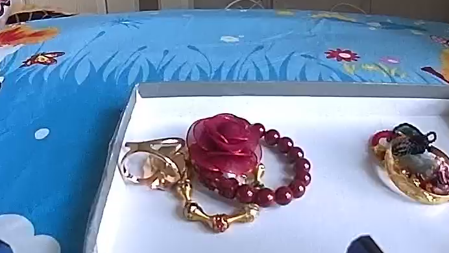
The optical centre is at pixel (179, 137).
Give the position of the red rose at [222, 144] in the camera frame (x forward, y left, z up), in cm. (24.2, -2.6, -0.8)
